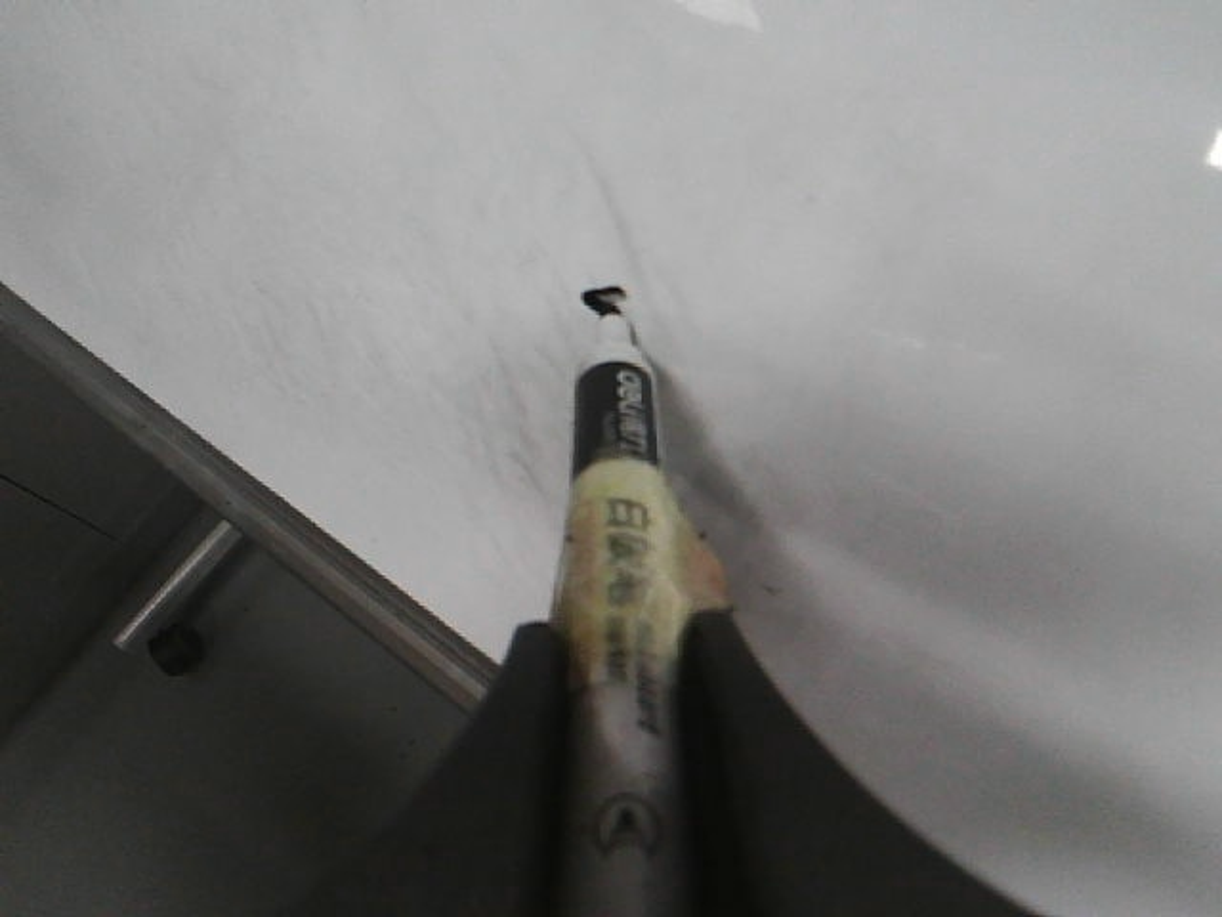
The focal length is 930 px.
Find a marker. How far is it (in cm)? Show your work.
Position in the image: (638, 568)
Edges: (556, 598), (692, 611)
Size in the image = sqrt((692 - 556)^2 + (611 - 598)^2) = 137 px
True size: about 1.7 cm
Depth = focal length * true size / size in the image = 930 * 1.7 / 137 = 11.5 cm
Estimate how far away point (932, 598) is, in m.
0.162
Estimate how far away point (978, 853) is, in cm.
17.3
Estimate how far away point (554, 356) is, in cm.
19.6
